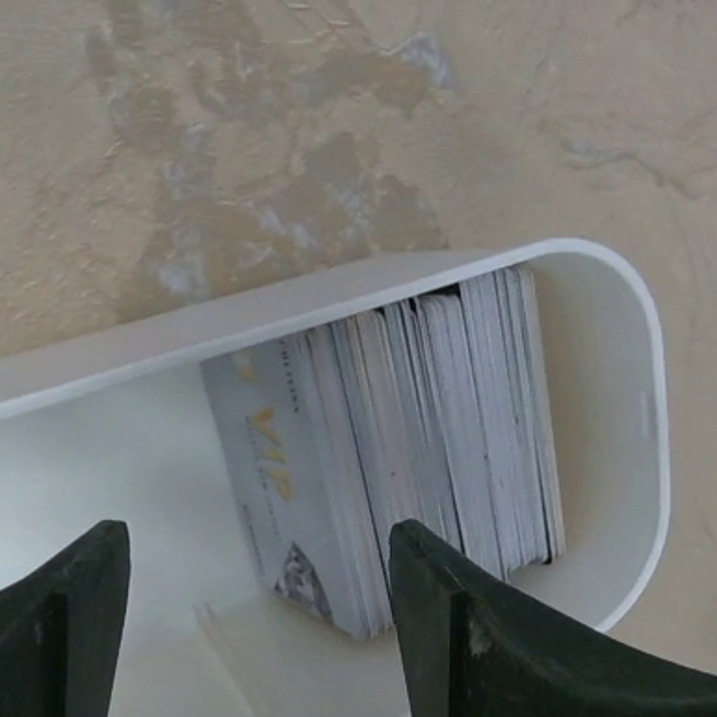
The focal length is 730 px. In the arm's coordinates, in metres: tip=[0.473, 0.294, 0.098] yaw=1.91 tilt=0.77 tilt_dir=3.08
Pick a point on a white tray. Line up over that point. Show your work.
White tray: pixel (634, 409)
Where the gripper would land: (171, 462)
Error right in the image: about 0.103 m
Error up in the image: about 0.020 m
Image right, in the arm's axes = (cos(yaw), sin(yaw)) = (cos(1.91), sin(1.91)) = (-0.333, 0.943)
Image up, in the arm's axes = (-sin(yaw), cos(yaw)) = (-0.943, -0.333)
Move = error right * image right + error up * image up = 0.103 * (-0.333, 0.943) + 0.020 * (-0.943, -0.333) = (-0.053, 0.090) m
New position = tip + move = (0.473, 0.294) + (-0.053, 0.090) = (0.420, 0.384) m
Length of the move = sqrt((-0.053)^2 + 0.090^2) = 0.104 m
Already lined up (within 0.02 m)? 0.104 >= 0.02, so no
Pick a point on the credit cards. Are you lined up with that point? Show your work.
Credit cards: pixel (448, 437)
Where the gripper would land: (171, 462)
Error right in the image: about 0.060 m
Error up in the image: about 0.013 m
Image right, in the arm's axes = (cos(yaw), sin(yaw)) = (cos(1.91), sin(1.91)) = (-0.333, 0.943)
Image up, in the arm's axes = (-sin(yaw), cos(yaw)) = (-0.943, -0.333)
Move = error right * image right + error up * image up = 0.060 * (-0.333, 0.943) + 0.013 * (-0.943, -0.333) = (-0.032, 0.052) m
New position = tip + move = (0.473, 0.294) + (-0.032, 0.052) = (0.441, 0.346) m
Length of the move = sqrt((-0.032)^2 + 0.052^2) = 0.061 m
Lined up (within 0.02 m)? 0.061 >= 0.02, so no
